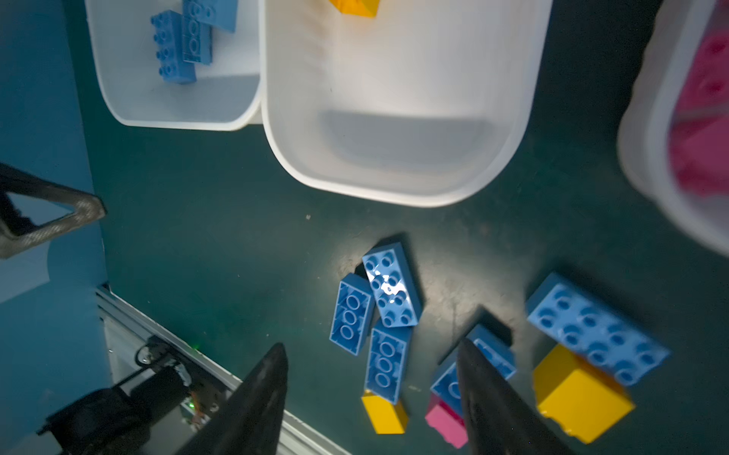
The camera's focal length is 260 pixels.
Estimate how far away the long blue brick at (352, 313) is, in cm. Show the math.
True size ≈ 6.9 cm
Edge pixels: (346, 350), (360, 277)
Size in pixels = √((360 - 346)² + (350 - 277)²) = 74 px
Distance = focal length × true size / size in pixels = 260 × 6.9 / 74 = 24.2 cm
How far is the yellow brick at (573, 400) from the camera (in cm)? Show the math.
True size ≈ 4.3 cm
Edge pixels: (557, 422), (598, 370)
Size in pixels = √((598 - 557)² + (422 - 370)²) = 66 px
Distance = focal length × true size / size in pixels = 260 × 4.3 / 66 = 16.9 cm
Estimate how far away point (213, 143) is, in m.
0.30
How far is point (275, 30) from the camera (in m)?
0.17
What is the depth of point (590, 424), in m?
0.16
